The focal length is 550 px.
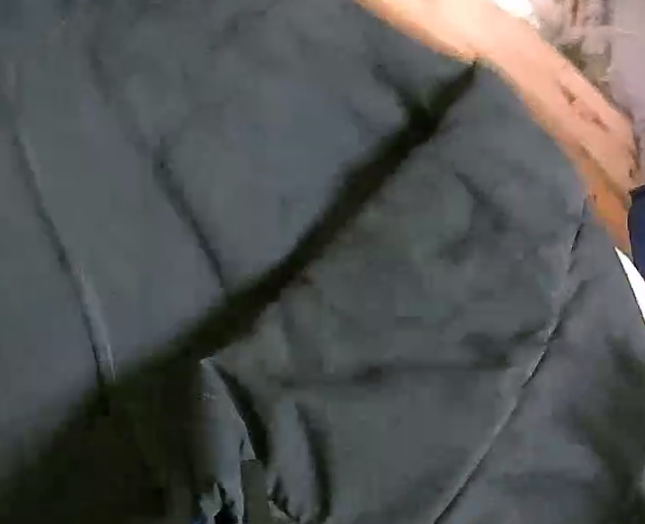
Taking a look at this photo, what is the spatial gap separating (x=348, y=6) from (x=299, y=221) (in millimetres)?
218

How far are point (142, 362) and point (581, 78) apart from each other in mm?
569

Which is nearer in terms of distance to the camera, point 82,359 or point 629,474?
point 82,359

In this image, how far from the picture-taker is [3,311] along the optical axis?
14.3cm

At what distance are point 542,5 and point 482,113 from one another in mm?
385

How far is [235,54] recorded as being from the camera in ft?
0.965

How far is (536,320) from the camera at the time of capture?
0.216 meters

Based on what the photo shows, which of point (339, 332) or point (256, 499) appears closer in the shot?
point (256, 499)

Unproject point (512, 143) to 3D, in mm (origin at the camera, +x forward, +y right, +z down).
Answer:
(299, 110, -69)

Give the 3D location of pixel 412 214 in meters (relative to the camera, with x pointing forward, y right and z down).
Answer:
(0.234, 0.039, -0.021)

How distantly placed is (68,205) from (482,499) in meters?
0.173

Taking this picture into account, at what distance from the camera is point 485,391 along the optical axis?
177 mm

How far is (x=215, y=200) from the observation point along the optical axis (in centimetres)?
22.2

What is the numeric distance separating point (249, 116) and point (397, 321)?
0.135 meters

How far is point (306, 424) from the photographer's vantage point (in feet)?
0.481

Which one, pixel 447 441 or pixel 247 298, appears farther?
pixel 247 298

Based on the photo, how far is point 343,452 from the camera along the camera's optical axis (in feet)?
0.473

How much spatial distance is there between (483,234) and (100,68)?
195mm

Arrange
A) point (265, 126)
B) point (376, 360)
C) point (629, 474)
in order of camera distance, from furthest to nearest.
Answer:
point (265, 126), point (629, 474), point (376, 360)

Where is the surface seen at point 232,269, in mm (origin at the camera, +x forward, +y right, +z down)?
(204, -34, 3)

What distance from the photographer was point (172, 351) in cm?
16.9

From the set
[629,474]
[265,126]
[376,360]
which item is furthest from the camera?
[265,126]

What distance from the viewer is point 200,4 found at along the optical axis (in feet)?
1.028
